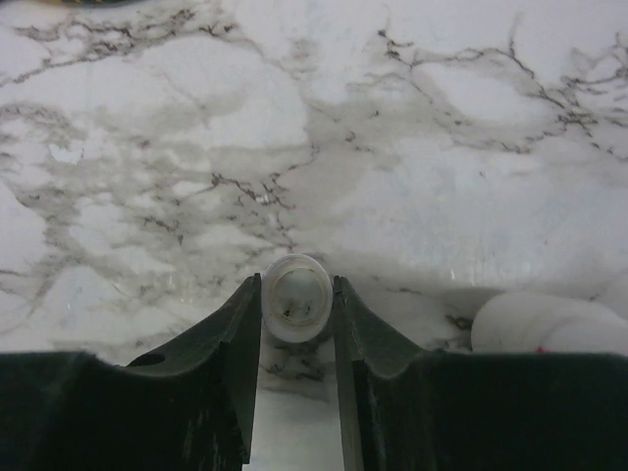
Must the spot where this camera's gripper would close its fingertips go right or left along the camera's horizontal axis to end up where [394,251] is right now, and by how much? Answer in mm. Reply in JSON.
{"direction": "right", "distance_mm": 37}

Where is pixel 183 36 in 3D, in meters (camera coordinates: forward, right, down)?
(0.167, -0.058, -0.088)

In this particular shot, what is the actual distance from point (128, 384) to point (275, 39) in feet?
0.519

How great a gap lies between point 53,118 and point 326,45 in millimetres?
125

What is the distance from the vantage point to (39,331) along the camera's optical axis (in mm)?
162

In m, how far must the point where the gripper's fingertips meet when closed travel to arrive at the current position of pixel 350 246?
0.026

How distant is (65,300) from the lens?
0.162m

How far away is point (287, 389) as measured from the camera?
0.153 meters

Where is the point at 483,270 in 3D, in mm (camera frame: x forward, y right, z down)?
(151, 65, 13)

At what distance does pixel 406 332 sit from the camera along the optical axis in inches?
5.95

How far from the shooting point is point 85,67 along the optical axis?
17.0cm

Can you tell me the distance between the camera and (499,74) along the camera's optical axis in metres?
0.156

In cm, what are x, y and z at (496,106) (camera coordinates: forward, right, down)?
(15.5, 7.3, -5.3)

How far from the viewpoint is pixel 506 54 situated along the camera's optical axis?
156 millimetres

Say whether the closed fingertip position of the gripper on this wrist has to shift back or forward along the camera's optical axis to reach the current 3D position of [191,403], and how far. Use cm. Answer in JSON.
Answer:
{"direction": "back", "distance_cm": 9.0}

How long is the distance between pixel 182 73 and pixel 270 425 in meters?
0.152

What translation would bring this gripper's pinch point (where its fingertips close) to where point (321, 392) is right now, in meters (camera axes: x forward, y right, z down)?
(0.003, 0.008, 0.042)

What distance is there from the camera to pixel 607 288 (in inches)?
5.78

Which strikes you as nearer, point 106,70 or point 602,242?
point 602,242

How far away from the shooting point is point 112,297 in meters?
0.161

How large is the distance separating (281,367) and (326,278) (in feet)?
0.137

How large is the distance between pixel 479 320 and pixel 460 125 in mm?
78

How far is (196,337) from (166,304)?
7.8cm
